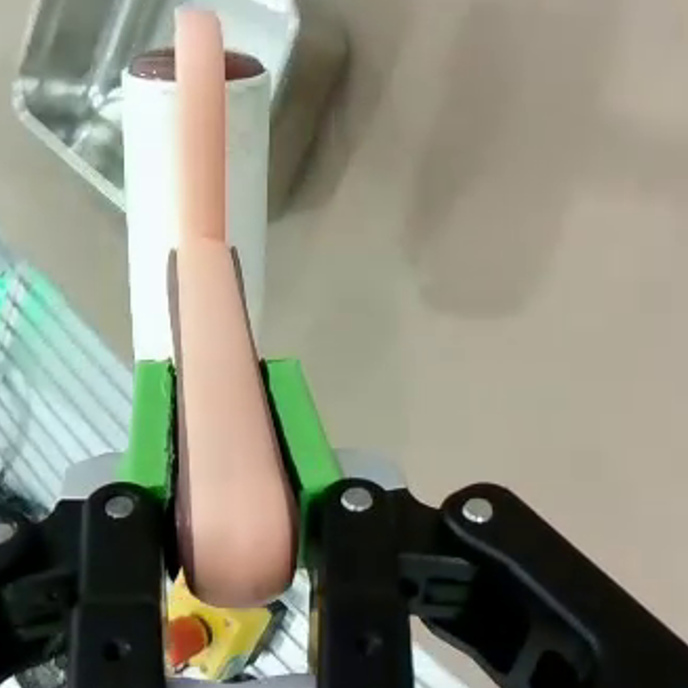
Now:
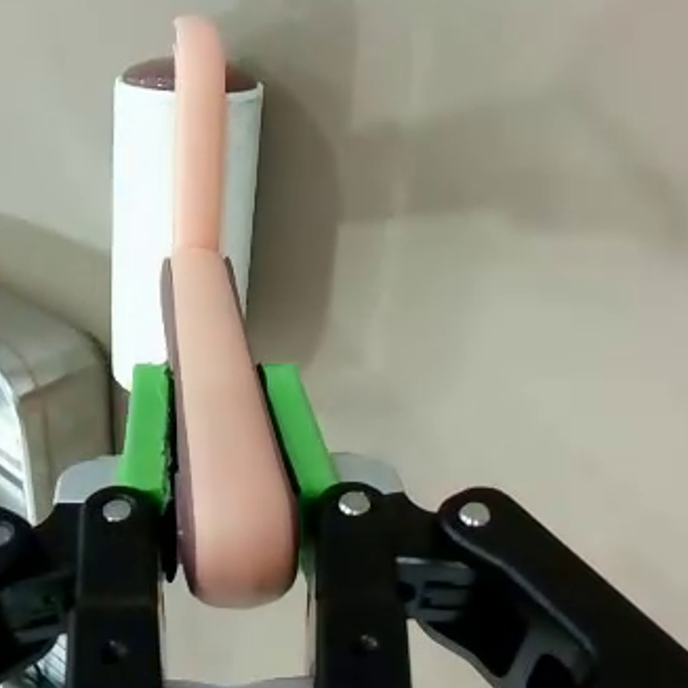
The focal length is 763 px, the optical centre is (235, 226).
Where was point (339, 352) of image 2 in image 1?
[609, 67]
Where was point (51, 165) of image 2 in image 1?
out of view
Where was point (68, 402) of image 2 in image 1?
[325, 62]
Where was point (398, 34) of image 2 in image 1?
out of view
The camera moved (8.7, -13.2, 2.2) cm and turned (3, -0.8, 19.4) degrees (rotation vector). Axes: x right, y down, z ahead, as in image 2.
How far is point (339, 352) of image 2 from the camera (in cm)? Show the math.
Match in image 1: (609, 67)
Lens distortion: too large to triangulate
Depth ~ 24.3 cm
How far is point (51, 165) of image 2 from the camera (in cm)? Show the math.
Match in image 1: out of view, so can't triangulate
Depth ~ 31.9 cm
